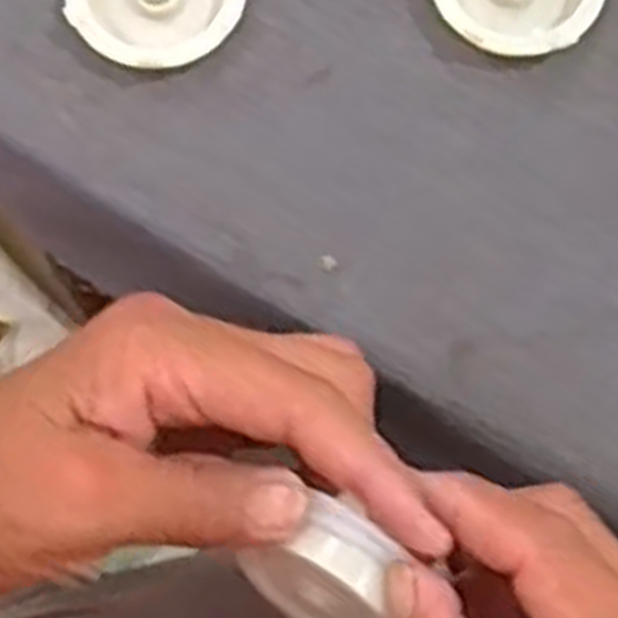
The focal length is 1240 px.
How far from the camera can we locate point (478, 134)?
406 mm

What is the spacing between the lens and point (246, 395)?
0.299 m

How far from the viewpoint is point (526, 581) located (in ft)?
0.938

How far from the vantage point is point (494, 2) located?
416mm

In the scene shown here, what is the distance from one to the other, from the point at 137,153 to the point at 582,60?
15.2cm

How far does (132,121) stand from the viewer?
16.15 inches

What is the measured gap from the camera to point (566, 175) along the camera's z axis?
0.404 m

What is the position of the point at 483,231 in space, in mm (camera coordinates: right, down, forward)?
(57, -25, 400)

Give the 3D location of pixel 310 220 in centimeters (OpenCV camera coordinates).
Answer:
(0.1, -2.9, 40.2)

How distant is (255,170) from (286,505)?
0.137 metres

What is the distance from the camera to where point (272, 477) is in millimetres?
309

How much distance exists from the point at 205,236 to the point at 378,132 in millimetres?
67

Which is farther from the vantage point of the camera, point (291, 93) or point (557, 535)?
point (291, 93)

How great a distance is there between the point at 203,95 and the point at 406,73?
69 mm

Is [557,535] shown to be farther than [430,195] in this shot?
No

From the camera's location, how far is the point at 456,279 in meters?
0.397

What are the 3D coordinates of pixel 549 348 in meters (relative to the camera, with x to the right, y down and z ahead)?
(0.077, 0.012, 0.394)

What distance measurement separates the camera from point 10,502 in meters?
0.291

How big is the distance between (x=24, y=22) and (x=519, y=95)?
16.8 centimetres

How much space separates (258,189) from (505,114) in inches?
3.38

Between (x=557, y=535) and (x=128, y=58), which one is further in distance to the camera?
(x=128, y=58)
